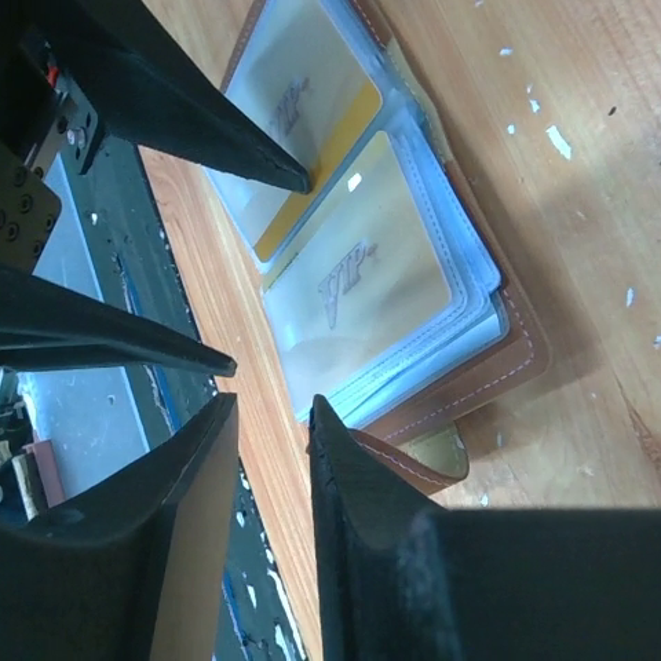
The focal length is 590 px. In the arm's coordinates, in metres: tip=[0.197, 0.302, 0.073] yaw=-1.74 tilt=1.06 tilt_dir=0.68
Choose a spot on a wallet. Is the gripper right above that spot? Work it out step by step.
Wallet: pixel (409, 437)
Spot straight below the gripper: (377, 375)
Offset right in the image ~ 0.010 m
Offset up in the image ~ -0.017 m
Image right, in the arm's axes = (cos(yaw), sin(yaw)) = (cos(-1.74), sin(-1.74)) = (-0.168, -0.986)
Image up, in the arm's axes = (-sin(yaw), cos(yaw)) = (0.986, -0.168)
Move = offset right * image right + offset up * image up = 0.010 * (-0.168, -0.986) + (-0.017) * (0.986, -0.168) = (-0.018, -0.007) m
Target = tip + move = (0.197, 0.302) + (-0.018, -0.007) = (0.179, 0.295) m
Length of the move = sqrt((-0.018)**2 + (-0.007)**2) = 0.019 m
Lined up (within 0.02 m)? 0.019 < 0.02, so yes
